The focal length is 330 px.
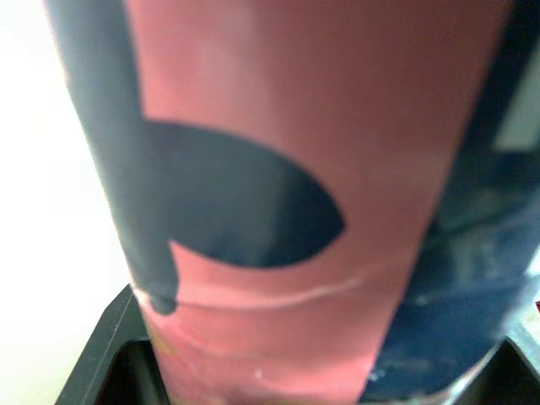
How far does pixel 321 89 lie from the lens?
40 millimetres

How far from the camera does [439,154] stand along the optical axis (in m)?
0.04

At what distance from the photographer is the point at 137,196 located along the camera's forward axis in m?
0.05

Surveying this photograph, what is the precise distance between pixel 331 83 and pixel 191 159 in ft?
0.07

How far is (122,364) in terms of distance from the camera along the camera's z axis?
2.37 inches

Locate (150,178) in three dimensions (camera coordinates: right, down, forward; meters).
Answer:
(-0.018, -0.004, 0.048)

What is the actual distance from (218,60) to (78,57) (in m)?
0.02

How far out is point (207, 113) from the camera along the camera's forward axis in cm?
4.2

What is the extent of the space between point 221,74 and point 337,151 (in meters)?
0.02

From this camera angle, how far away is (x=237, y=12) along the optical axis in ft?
0.12

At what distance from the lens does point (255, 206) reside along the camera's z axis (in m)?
0.05

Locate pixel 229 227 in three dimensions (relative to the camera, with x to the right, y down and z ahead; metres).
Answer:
(-0.006, 0.004, 0.048)

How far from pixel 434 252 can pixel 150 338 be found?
52mm

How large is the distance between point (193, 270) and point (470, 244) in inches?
1.70

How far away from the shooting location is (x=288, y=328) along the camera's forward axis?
0.05 m

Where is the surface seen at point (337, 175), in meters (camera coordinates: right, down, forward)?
(0.009, -0.004, 0.043)

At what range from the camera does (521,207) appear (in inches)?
1.96
